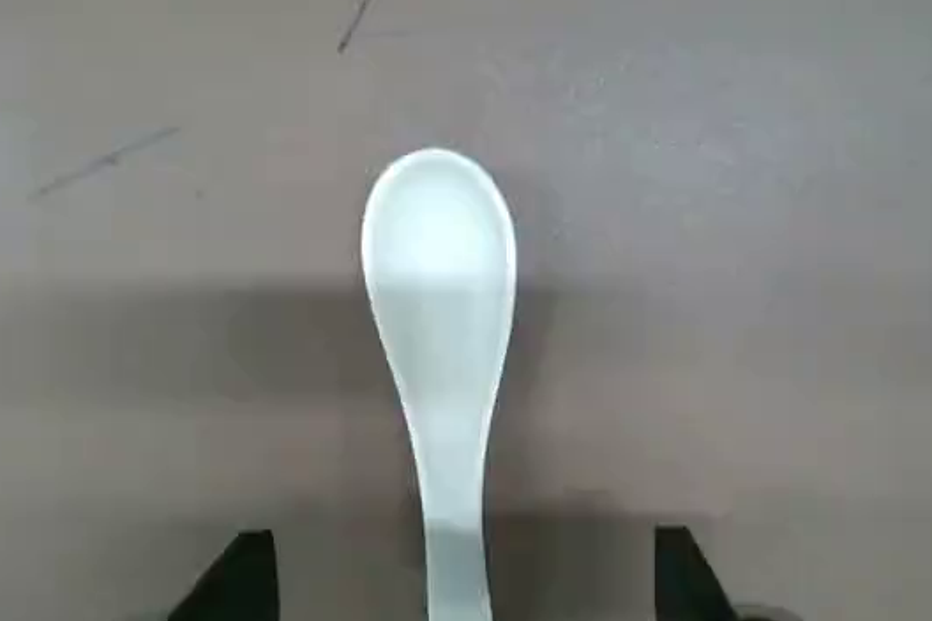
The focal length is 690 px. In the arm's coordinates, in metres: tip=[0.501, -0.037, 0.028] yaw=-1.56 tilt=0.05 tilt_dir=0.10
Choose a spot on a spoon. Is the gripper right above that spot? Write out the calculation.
Spoon: at (440, 351)
Going straight down, the gripper lands at: (475, 513)
Offset right in the picture ≈ -0.008 m
Offset up in the picture ≈ 0.042 m
Picture right, in the arm's axes = (cos(yaw), sin(yaw)) = (cos(-1.56), sin(-1.56)) = (0.011, -1.000)
Picture up, in the arm's axes = (-sin(yaw), cos(yaw)) = (1.000, 0.011)
Move = offset right · picture right + offset up · picture up = -0.008 · (0.011, -1.000) + 0.042 · (1.000, 0.011) = (0.042, 0.008) m
Goal = tip + move = (0.501, -0.037) + (0.042, 0.008) = (0.543, -0.029) m
Distance to move = √(0.042² + 0.008²) = 0.043 m
Lined up (within 0.02 m)? 0.043 ≥ 0.02, so no
